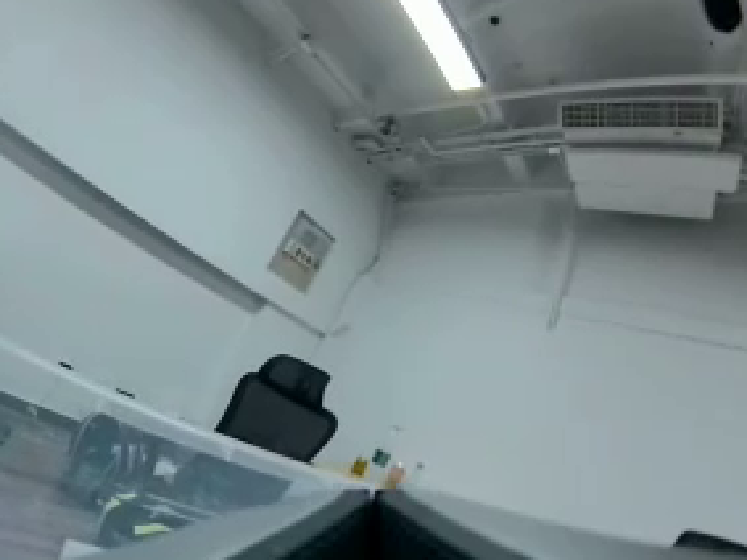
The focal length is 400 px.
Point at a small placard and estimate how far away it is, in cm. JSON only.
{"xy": [302, 246], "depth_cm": 319.3}
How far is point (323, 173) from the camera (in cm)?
321.4
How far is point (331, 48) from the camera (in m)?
2.547
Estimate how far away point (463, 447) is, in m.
2.422
